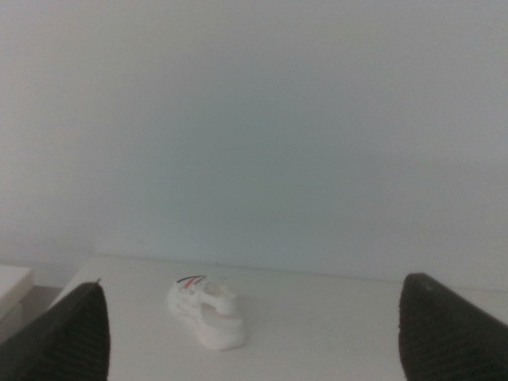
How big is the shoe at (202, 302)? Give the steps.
True size ≈ 10.1 cm
Opposite edges: (180, 280), (242, 342)
Apparent size = √((242 - 180)² + (342 - 280)²) = 88 px
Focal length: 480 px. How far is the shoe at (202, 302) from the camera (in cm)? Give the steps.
Depth = focal length × true size / apparent size = 480 × 10.1 / 88 = 55.1 cm
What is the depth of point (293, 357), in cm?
48.8
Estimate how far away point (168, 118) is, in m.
0.607
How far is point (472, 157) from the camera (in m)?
0.607
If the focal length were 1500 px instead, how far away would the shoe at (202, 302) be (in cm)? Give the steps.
Depth = focal length × true size / apparent size = 1500 × 10.1 / 88 = 172.2 cm
